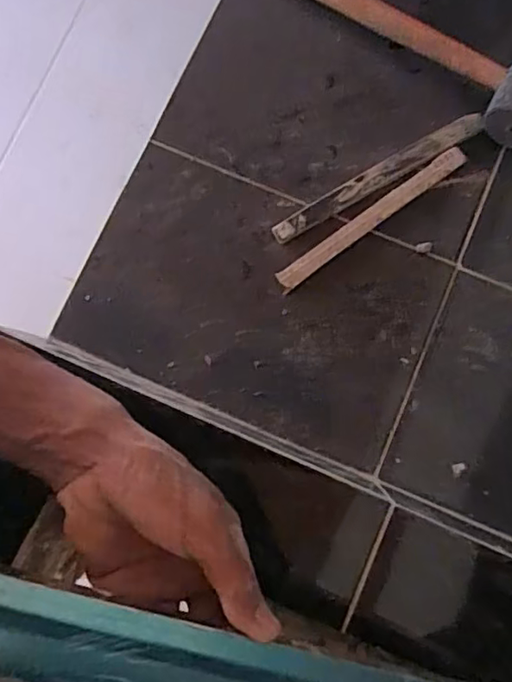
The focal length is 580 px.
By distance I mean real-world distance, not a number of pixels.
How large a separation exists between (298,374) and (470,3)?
0.45 m

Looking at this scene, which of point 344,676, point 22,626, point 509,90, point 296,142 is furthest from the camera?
point 296,142

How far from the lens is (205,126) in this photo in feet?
1.73

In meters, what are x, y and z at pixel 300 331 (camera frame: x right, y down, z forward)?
(0.038, -0.009, 0.489)

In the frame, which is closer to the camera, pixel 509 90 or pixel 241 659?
pixel 241 659

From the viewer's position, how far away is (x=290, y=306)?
0.49 meters

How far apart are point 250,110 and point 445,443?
34.5 cm

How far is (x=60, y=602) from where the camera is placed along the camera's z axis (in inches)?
11.10

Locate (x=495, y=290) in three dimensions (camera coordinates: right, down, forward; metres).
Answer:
(0.208, -0.044, 0.485)

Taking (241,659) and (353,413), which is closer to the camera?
(241,659)

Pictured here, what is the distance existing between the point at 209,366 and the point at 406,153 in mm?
255

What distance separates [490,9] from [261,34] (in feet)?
0.87

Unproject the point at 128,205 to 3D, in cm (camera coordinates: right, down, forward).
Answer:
(-11.3, -12.1, 51.8)

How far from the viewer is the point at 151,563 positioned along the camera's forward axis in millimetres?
332

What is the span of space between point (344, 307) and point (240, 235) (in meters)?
0.11

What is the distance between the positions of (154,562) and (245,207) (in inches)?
11.78

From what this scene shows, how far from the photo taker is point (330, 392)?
1.594 ft

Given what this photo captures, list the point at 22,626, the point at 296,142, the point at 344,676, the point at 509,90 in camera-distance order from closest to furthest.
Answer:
the point at 22,626 < the point at 344,676 < the point at 509,90 < the point at 296,142

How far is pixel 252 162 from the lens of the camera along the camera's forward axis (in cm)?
51.6

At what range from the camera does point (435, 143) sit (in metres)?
0.49

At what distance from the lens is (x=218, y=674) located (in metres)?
0.30

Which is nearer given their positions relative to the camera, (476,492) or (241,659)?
(241,659)

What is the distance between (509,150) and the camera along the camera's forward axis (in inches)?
19.06
